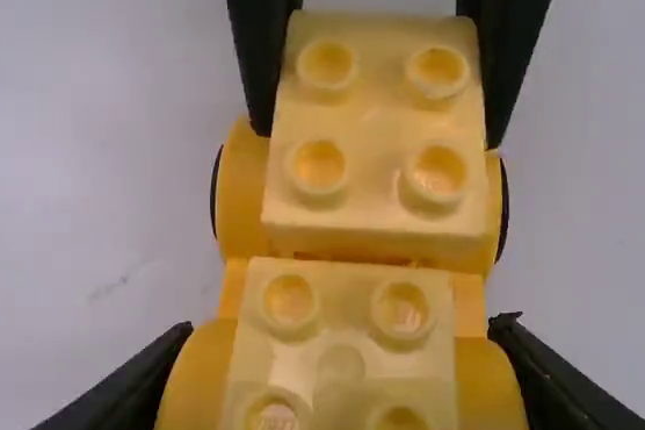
### In the camera on the hand, the block seen at <375, 171> is how much up or down from the gripper center line?
a) 4.4 centimetres down b) 4.4 centimetres up
b) 4.4 centimetres up

### Need the left-right offset of the block seen at <375, 171> wrt the fingertips.
0.5 centimetres right

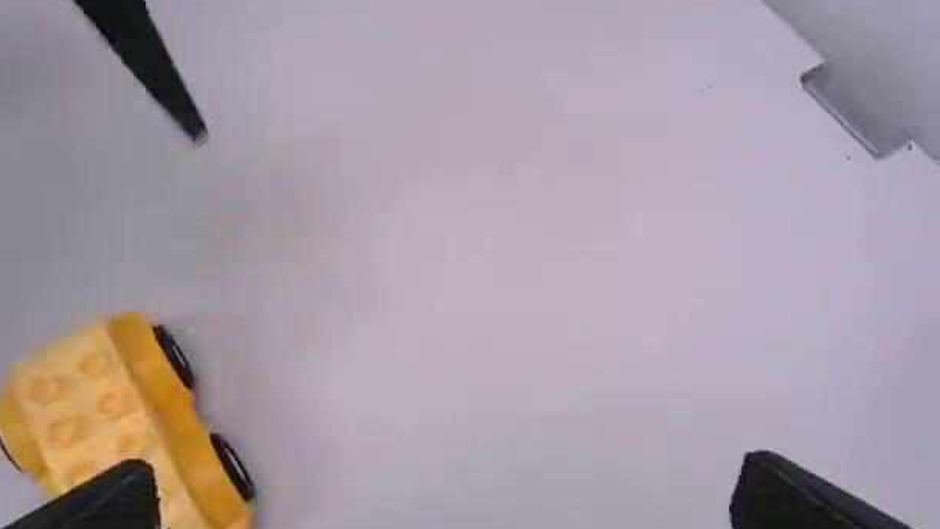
### Need the left-right offset of the little yellow car wrt the fingertips.
a) 11.2 centimetres right b) 11.2 centimetres left
b) 11.2 centimetres left

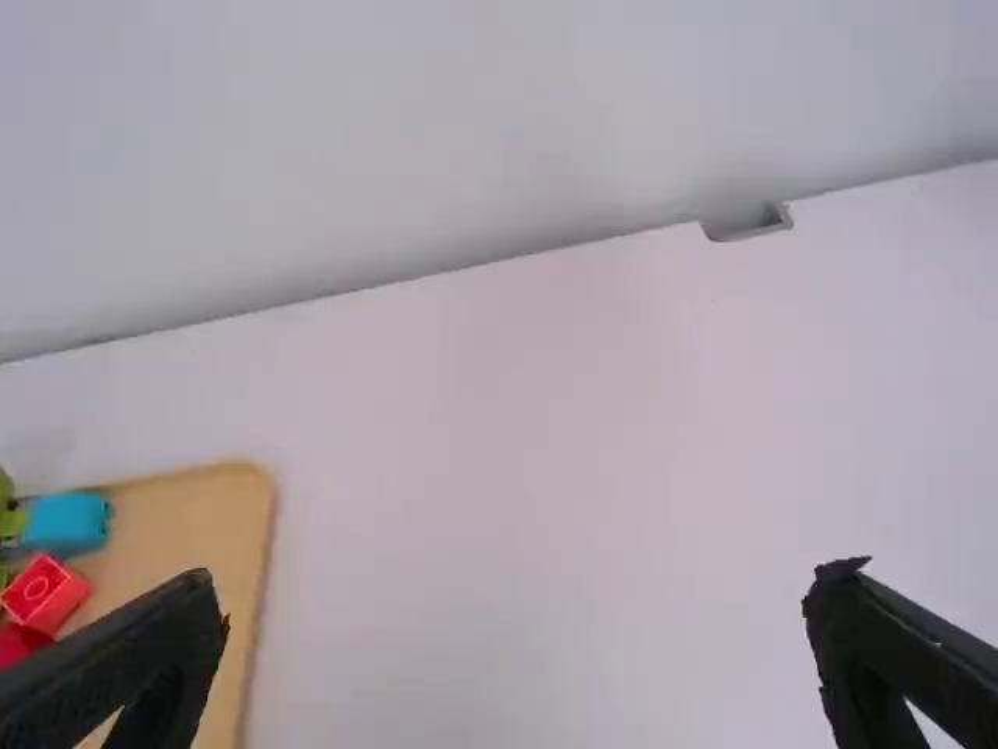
### Need the left-right offset of the red block seen at <47, 592> wrt the fingertips.
a) 27.0 centimetres right b) 27.0 centimetres left
b) 27.0 centimetres left

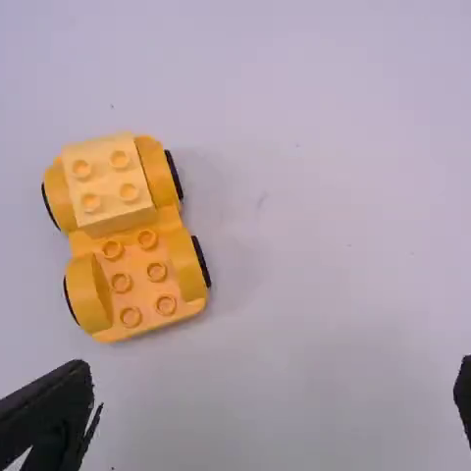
### Need the left-right offset of the yellow car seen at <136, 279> wrt the fingertips.
a) 6.3 centimetres right b) 6.3 centimetres left
b) 6.3 centimetres left

